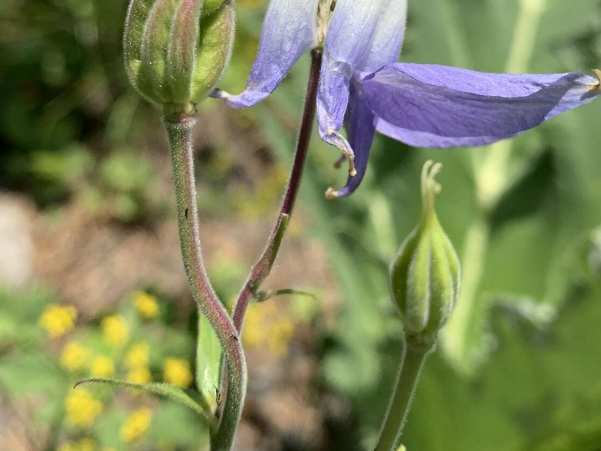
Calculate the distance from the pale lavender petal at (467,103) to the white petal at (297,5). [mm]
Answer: 22
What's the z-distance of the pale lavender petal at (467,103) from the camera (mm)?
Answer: 131
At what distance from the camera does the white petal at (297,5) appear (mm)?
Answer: 135
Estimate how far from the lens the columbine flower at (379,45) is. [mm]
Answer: 136
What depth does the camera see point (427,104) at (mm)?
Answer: 134
